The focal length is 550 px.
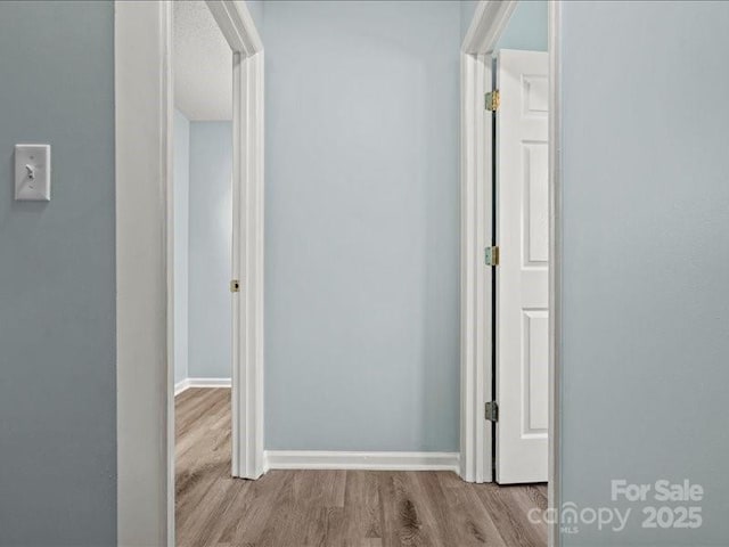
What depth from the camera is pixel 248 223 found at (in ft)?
8.46

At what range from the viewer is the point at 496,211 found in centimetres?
255

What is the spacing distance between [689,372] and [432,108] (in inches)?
78.5

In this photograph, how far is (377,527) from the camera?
2.07 metres

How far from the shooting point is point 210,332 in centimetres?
505

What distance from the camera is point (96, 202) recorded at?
119 centimetres

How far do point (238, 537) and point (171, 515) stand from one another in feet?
2.12

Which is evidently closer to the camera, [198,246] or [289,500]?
[289,500]

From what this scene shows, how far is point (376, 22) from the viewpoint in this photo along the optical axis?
2.74m

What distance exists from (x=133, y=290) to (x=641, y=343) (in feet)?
3.66

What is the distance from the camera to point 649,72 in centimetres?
113

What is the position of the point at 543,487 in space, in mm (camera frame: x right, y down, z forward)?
(812, 967, 2490)

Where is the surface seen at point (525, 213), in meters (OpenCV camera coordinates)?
(0.74, -0.27, 2.51)

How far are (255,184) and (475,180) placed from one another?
1.03 meters

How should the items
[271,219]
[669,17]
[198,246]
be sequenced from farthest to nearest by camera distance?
[198,246] → [271,219] → [669,17]

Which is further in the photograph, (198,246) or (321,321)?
(198,246)

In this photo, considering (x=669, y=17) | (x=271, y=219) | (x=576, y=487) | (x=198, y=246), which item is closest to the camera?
(x=669, y=17)

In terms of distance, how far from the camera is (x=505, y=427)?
250cm

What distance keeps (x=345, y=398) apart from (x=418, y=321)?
53 cm

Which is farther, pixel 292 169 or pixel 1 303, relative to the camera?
pixel 292 169

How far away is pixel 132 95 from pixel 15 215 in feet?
1.19

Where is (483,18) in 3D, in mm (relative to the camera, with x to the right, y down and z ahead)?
(490, -1048, 2264)

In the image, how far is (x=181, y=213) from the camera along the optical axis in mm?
4926
